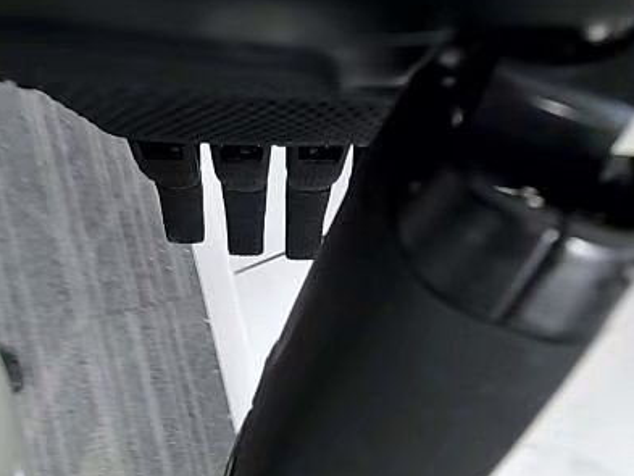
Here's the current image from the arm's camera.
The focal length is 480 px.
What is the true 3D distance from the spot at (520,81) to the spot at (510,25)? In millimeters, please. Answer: approximately 6 millimeters
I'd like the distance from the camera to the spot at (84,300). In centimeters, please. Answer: approximately 56.0 centimeters
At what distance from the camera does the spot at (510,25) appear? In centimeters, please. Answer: approximately 4.8 centimeters
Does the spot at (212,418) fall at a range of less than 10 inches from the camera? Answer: no
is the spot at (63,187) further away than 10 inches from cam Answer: yes
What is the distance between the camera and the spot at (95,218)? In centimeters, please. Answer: approximately 59.0 centimeters
